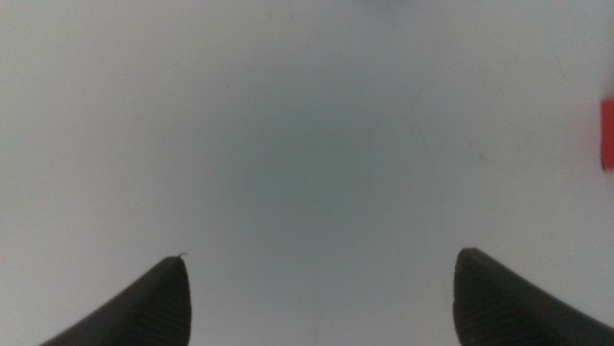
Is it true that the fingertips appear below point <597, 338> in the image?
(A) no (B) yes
A

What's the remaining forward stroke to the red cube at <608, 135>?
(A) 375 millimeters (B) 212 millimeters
B

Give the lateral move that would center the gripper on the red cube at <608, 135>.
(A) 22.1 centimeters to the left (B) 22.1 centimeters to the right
B

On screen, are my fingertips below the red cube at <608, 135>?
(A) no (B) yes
B

